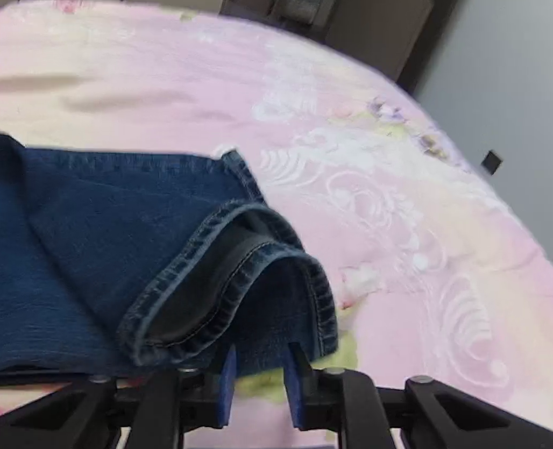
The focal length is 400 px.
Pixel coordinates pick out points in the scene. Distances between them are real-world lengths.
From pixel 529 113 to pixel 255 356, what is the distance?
1669mm

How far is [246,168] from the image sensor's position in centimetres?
30.8

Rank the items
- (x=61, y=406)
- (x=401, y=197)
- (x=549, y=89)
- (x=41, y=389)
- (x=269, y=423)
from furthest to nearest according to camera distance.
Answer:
1. (x=549, y=89)
2. (x=401, y=197)
3. (x=269, y=423)
4. (x=41, y=389)
5. (x=61, y=406)

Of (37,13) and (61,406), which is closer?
(61,406)

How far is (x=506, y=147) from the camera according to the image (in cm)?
148.6

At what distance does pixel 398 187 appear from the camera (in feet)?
1.260

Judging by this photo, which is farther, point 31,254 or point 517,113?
point 517,113

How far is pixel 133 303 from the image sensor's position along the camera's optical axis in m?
0.168

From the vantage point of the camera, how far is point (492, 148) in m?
1.560

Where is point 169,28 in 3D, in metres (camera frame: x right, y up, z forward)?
(-0.142, 0.269, 0.488)

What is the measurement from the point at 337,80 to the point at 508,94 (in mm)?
1331

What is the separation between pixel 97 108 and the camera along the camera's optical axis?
307mm

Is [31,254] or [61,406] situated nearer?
[61,406]

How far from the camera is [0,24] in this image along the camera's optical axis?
1.175 feet

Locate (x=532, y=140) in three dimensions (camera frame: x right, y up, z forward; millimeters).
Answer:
(1030, 359, 1362)

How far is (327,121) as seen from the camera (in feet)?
1.434

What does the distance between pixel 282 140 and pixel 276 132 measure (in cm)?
1.3

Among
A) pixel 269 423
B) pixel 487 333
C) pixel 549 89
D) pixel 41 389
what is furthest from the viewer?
pixel 549 89

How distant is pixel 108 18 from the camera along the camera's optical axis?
0.452m

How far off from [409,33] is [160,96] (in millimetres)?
1974

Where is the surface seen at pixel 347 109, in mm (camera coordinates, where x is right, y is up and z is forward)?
(89, 144, 486)

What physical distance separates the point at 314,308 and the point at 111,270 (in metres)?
0.100

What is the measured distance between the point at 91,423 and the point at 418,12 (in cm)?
224.2
